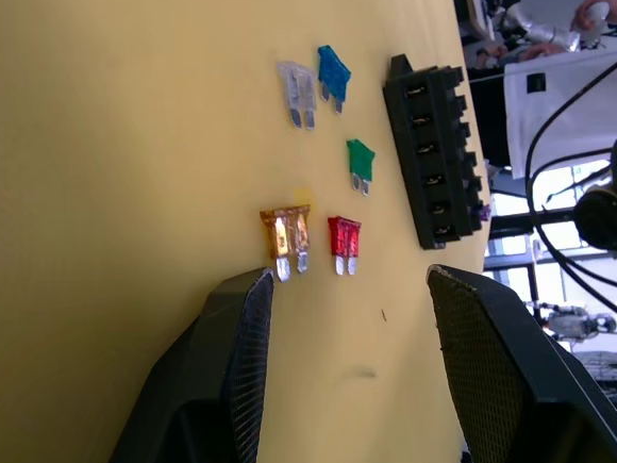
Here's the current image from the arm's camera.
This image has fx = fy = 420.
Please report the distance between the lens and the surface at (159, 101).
8.4 cm

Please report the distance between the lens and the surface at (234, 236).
9.8 cm

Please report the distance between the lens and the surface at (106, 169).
7.2 cm

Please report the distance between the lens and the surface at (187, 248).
8.5 cm

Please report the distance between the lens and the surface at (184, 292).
8.3 cm

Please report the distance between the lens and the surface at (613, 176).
40.4 cm

